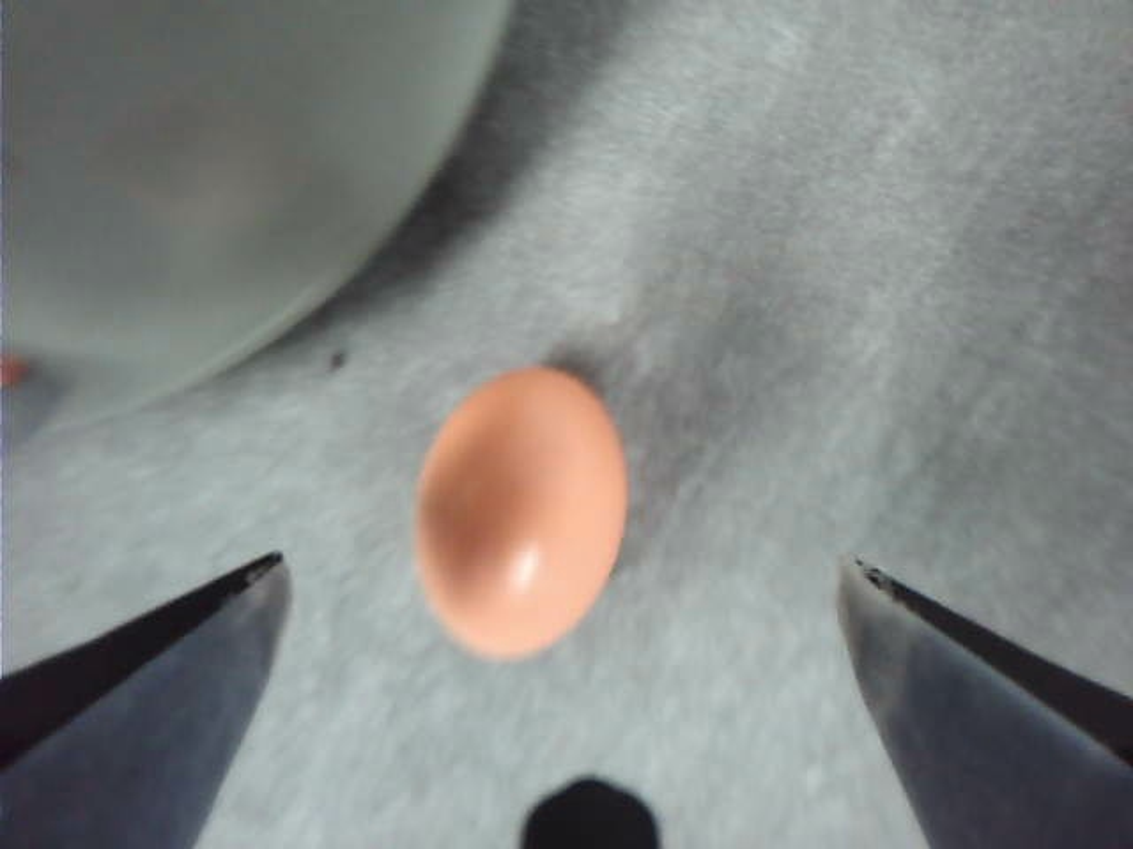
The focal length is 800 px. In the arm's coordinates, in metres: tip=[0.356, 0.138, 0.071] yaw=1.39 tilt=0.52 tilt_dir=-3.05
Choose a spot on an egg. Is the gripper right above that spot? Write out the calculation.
Egg: at (523, 510)
Going straight down, the gripper lands at: (598, 567)
Offset right in the image ~ -0.014 m
Offset up in the image ~ 0.012 m
Image right, in the arm's axes = (cos(yaw), sin(yaw)) = (cos(1.39), sin(1.39)) = (0.180, 0.984)
Image up, in the arm's axes = (-sin(yaw), cos(yaw)) = (-0.984, 0.180)
Move = offset right * image right + offset up * image up = -0.014 * (0.180, 0.984) + 0.012 * (-0.984, 0.180) = (-0.014, -0.012) m
Goal = tip + move = (0.356, 0.138) + (-0.014, -0.012) = (0.342, 0.126) m
Length of the move = sqrt((-0.014)**2 + (-0.012)**2) = 0.018 m
Lined up (within 0.02 m)? 0.018 < 0.02, so yes
